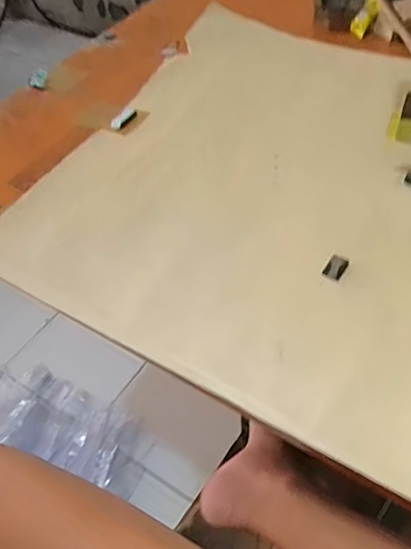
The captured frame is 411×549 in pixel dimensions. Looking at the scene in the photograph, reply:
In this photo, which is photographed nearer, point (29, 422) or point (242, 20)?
point (242, 20)

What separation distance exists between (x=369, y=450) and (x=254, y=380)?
0.085 m

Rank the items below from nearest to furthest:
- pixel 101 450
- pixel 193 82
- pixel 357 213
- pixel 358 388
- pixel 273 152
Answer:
pixel 358 388 → pixel 357 213 → pixel 273 152 → pixel 193 82 → pixel 101 450

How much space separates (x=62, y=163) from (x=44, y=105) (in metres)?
0.134

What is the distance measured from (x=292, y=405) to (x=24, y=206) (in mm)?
306

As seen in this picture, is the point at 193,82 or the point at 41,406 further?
the point at 41,406

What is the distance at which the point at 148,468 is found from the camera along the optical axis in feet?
3.970

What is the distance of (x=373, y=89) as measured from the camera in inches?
22.48

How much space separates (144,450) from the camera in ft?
3.970

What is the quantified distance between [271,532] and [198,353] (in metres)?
0.278

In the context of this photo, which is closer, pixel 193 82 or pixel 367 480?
pixel 367 480

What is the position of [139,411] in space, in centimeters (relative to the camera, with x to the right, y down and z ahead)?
(-14.7, 30.6, 120.5)

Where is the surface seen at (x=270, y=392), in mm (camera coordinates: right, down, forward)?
(44, 80, 370)

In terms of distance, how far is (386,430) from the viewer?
341 mm

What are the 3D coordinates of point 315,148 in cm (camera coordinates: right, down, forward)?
(10.9, -12.6, 54.4)

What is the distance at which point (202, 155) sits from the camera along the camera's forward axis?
541 mm

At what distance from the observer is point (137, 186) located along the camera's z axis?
503mm

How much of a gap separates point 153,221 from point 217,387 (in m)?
0.169

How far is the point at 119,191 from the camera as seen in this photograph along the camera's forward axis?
50.0 cm

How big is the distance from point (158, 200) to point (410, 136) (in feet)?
0.727

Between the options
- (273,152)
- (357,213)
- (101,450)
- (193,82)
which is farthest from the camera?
(101,450)

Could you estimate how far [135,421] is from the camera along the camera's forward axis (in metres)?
1.201

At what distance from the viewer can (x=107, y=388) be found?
61.32 inches
